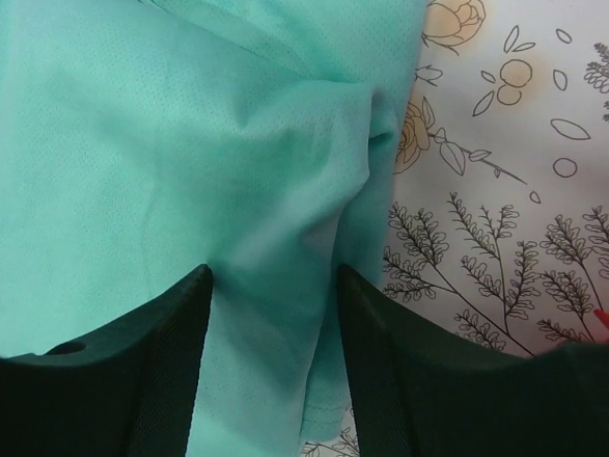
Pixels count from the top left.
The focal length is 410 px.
How far would my fingertips travel in a straight line to get to the floral cloth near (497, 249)? Report lengths in mm. Digits only.
76

